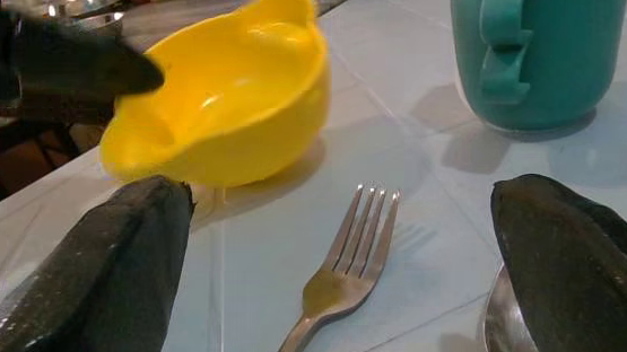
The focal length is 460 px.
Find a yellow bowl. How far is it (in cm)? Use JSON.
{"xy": [237, 110], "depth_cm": 28.0}
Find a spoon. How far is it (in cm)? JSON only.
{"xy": [511, 349], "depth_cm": 11.7}
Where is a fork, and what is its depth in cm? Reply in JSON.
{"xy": [348, 273], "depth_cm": 16.7}
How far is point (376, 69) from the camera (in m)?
0.366
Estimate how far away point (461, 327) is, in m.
0.143
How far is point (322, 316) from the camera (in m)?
0.154
